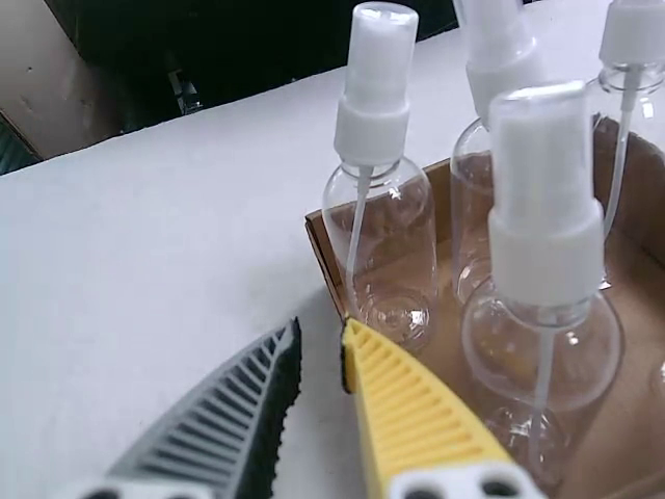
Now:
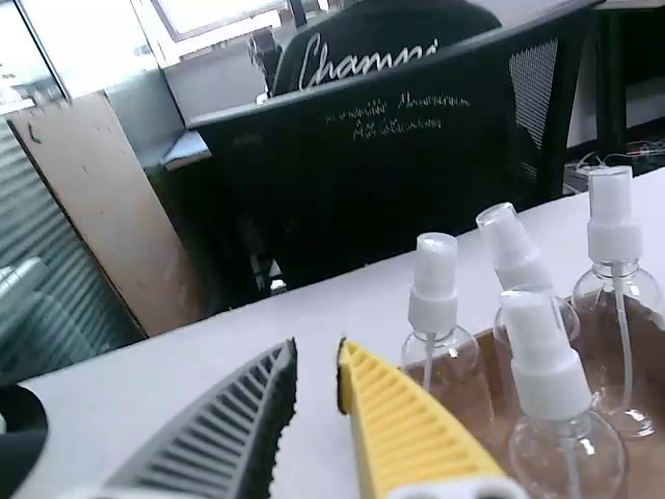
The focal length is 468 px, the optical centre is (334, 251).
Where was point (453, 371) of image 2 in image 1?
[393, 218]
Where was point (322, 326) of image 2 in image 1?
[238, 154]
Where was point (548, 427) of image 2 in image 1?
[524, 310]
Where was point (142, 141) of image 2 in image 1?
out of view
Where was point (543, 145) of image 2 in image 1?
out of view
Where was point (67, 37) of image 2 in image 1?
out of view
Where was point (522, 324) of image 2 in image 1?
[519, 156]
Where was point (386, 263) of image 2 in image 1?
[320, 76]
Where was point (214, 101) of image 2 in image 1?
out of view
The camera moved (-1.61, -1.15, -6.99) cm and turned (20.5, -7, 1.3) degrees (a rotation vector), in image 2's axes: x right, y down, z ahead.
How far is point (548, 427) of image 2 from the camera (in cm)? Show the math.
In image 1: (524, 310)
Lens distortion: small
Without the rotation = (524, 310) rotated by (-20.5, 7, -1.3) degrees = (628, 501)
Shift in x = 628 - 548 = 80 px
Pixels from centre = 628 - 334 = 294 px
Depth = (focal length * move right - pixels from centre * move ahead) / shift = (468 * (-1.61) - 294 * (-6.99)) / 80 = (-753.48 - (-2055.06)) / 80 = 1301.58 / 80 = 16.3 cm
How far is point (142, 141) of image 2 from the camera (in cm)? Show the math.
In image 1: out of view, so can't triangulate
Depth: about 126.6 cm
